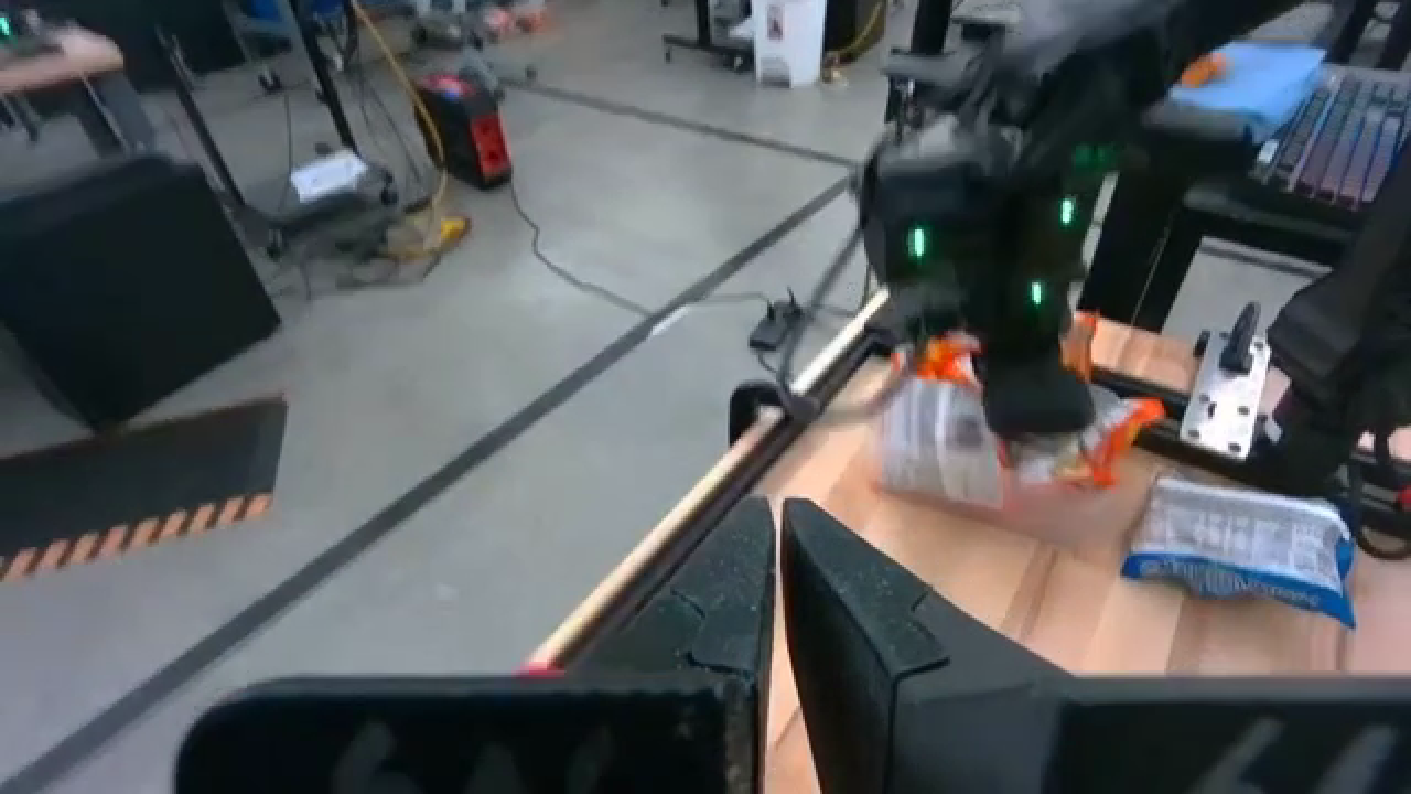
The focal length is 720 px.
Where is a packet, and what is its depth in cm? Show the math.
Position in the image: (1231, 541)
Edge pixels: (1239, 595), (1260, 491)
Size in pixels = √((1260 − 1239)² + (595 − 491)²) = 106 px
Actual size ≈ 7.6 cm
Distance = focal length × actual size ÷ size in pixels = 720 × 7.6 ÷ 106 = 51.6 cm
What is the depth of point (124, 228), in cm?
194.9
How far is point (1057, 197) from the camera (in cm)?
38.3
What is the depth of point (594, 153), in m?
3.53
